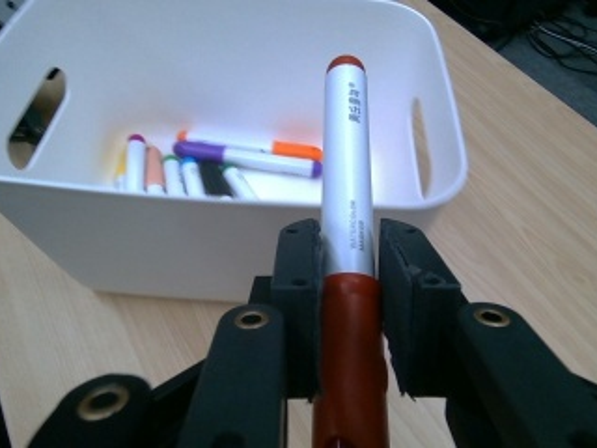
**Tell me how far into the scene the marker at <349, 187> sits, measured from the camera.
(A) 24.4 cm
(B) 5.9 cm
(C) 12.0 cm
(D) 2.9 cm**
C

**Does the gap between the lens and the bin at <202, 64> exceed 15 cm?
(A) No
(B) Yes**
B

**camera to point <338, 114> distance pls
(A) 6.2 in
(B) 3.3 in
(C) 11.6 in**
A

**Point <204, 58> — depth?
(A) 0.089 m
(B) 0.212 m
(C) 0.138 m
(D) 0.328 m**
D

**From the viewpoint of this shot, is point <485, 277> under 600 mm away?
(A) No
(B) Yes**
B

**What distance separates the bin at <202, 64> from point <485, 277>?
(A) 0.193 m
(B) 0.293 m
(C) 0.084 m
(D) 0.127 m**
B

